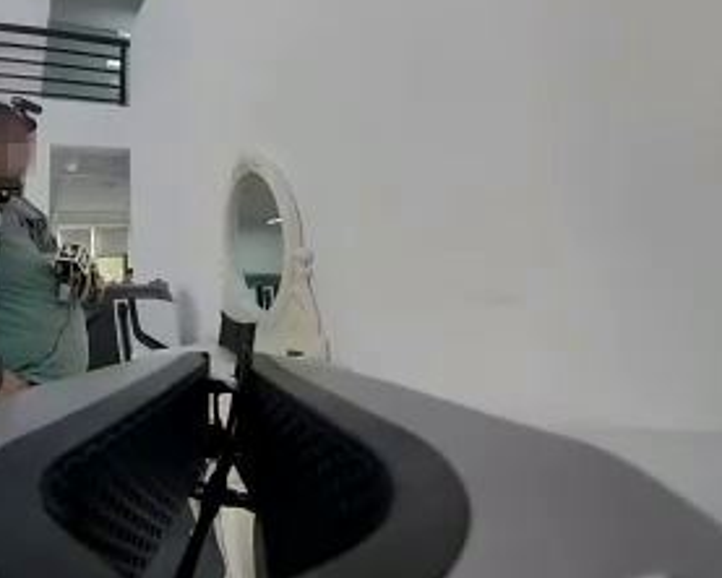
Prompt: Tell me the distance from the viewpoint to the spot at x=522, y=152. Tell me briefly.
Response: That's 0.81 metres.

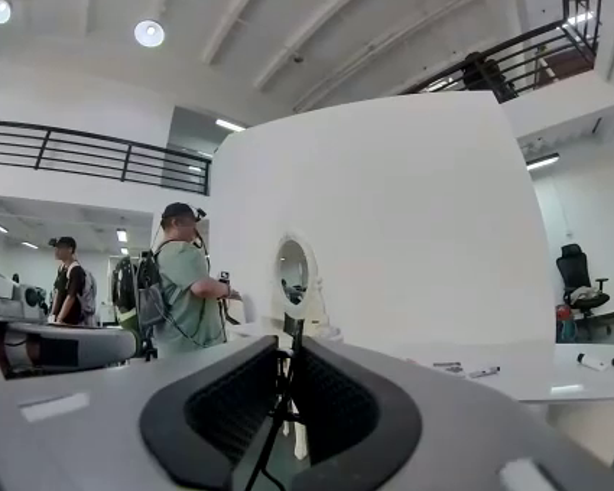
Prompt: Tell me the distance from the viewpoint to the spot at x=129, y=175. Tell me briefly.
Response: That's 2.93 metres.

